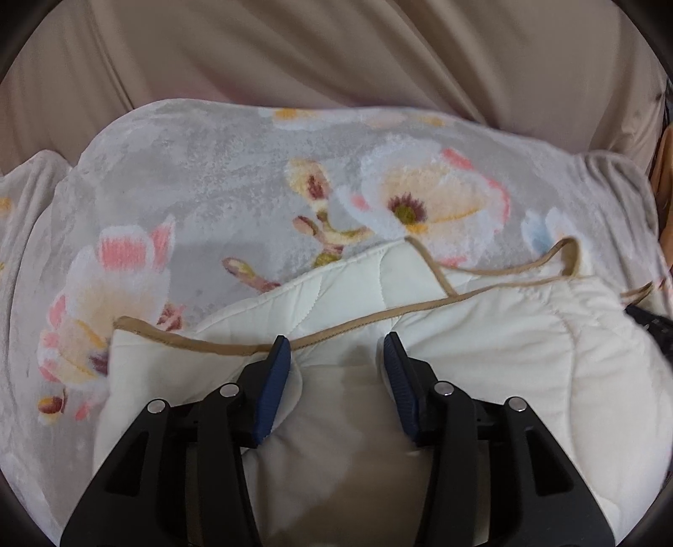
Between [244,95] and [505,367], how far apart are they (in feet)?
1.429

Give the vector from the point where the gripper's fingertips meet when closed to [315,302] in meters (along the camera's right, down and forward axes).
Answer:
(-0.011, -0.019, 0.010)

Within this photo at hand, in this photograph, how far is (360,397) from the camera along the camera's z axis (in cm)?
10.8

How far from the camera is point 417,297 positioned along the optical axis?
0.471 feet

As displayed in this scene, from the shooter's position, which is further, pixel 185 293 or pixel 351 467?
pixel 185 293

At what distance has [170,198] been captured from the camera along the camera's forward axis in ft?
0.696

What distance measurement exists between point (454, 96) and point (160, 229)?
1.472 feet

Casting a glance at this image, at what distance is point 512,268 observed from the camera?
195 mm

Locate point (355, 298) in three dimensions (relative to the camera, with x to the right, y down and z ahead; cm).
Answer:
(1.1, 1.3, 14.2)

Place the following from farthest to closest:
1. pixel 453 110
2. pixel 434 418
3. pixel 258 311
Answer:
pixel 453 110 > pixel 258 311 > pixel 434 418

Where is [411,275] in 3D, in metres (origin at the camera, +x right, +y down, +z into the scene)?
(0.045, 0.001, 0.152)

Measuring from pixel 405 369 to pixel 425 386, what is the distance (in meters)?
0.011

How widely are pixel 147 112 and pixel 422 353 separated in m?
0.422

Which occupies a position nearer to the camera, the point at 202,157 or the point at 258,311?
the point at 258,311

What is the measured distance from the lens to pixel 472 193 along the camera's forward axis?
23.0 centimetres

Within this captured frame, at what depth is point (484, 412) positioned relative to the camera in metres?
0.067

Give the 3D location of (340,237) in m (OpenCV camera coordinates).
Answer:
(0.004, -0.029, 0.205)

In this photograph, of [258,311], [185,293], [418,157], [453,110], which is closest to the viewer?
[258,311]

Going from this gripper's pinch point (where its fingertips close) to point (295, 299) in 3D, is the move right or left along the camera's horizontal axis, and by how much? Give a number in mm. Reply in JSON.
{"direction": "left", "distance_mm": 22}

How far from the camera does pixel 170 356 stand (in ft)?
0.370

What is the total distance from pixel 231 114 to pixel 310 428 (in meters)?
0.365

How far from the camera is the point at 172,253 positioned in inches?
7.15

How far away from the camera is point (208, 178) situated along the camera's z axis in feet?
0.768

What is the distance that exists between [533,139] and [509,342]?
473mm

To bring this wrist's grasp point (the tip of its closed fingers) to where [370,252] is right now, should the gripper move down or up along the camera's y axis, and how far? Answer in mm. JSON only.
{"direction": "up", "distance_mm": 48}

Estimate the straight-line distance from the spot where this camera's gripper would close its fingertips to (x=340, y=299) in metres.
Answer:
0.024

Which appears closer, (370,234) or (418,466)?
(418,466)
